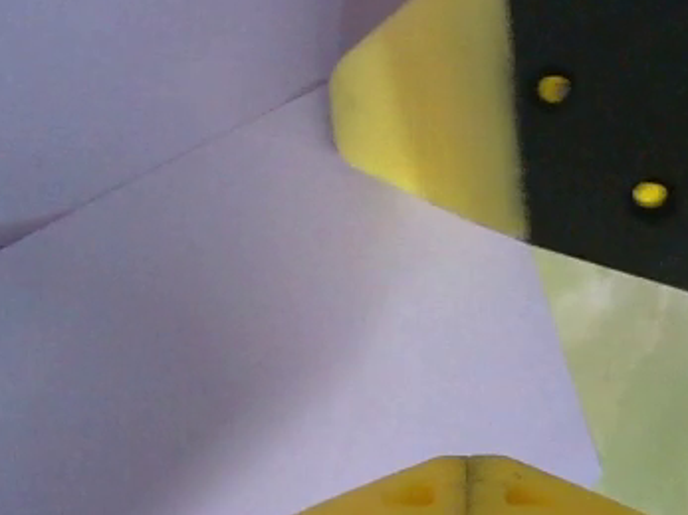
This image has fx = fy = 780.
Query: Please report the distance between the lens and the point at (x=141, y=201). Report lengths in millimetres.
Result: 108 mm
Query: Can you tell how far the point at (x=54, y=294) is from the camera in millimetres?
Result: 104 mm
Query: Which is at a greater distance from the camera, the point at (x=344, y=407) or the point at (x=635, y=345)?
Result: the point at (x=635, y=345)
